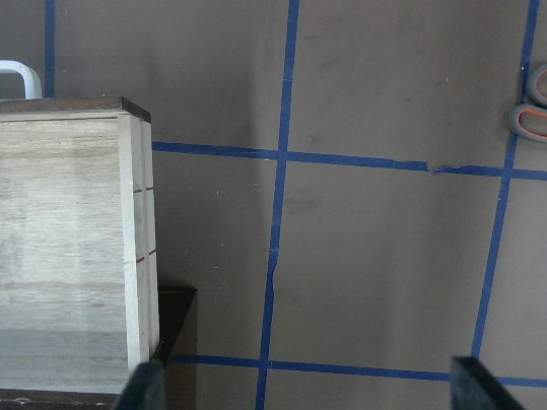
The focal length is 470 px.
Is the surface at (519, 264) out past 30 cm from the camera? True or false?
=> true
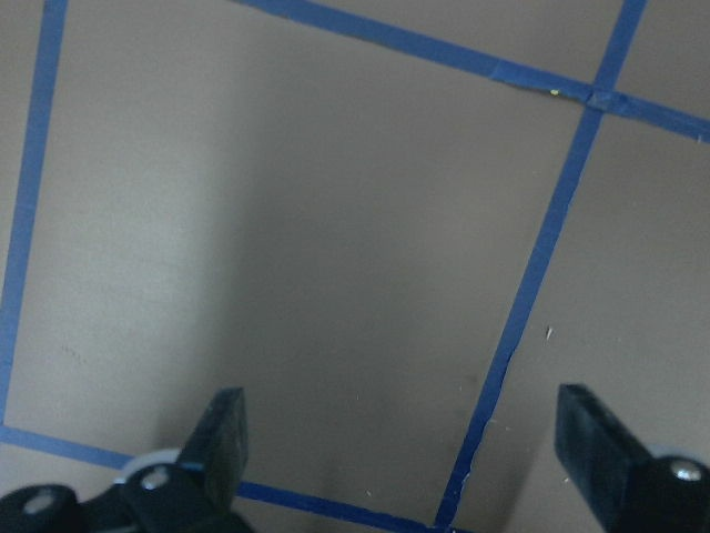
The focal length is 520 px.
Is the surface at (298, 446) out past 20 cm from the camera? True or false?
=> true
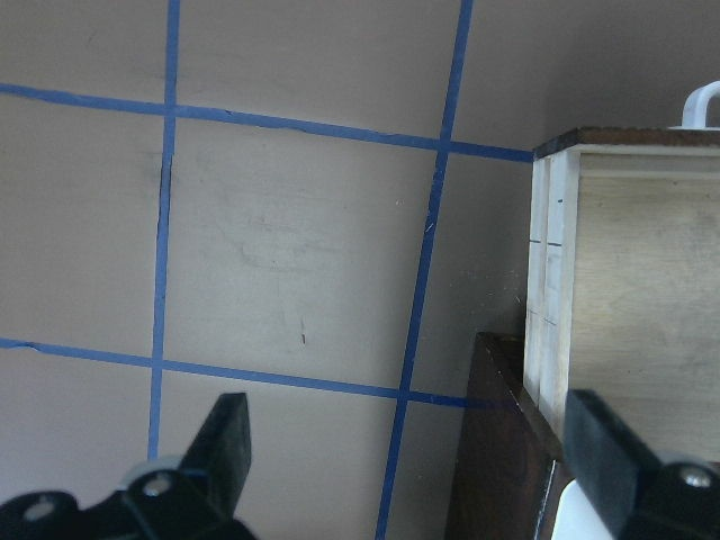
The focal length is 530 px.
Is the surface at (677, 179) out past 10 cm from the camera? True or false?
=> true
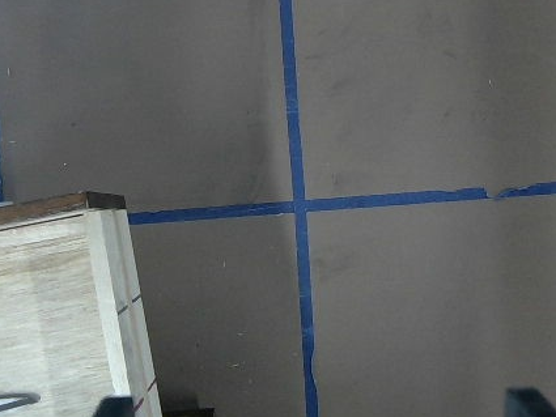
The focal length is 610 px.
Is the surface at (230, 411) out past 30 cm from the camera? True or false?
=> true
